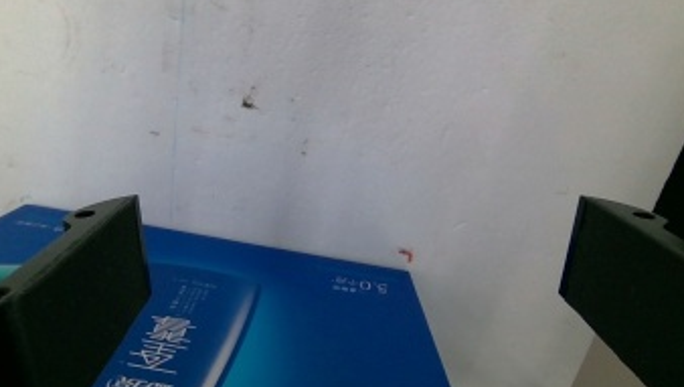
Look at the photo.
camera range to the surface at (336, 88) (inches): 10
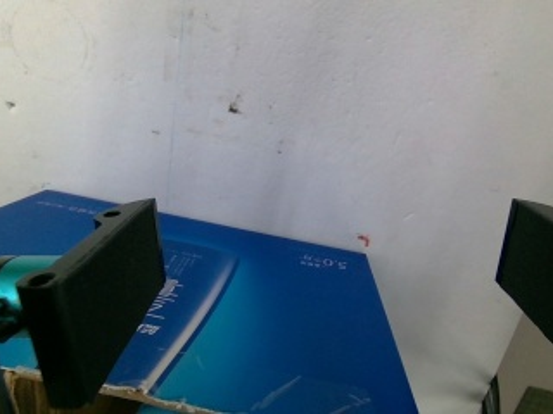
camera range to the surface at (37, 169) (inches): 11
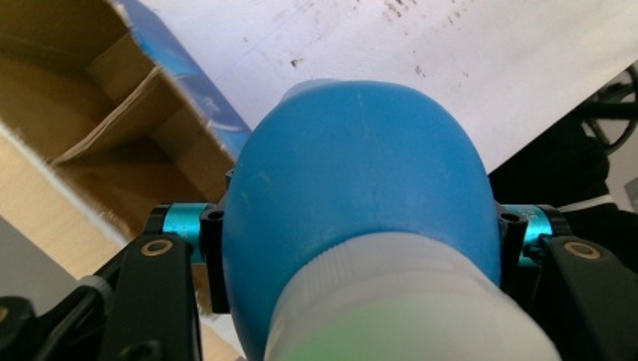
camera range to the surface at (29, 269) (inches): 37
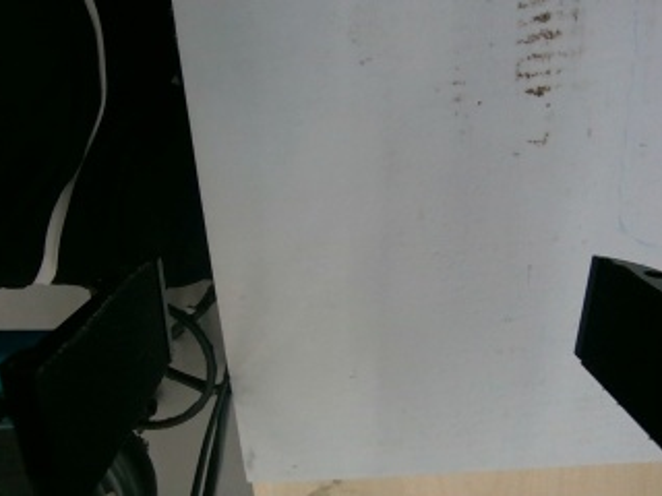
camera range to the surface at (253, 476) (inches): 15
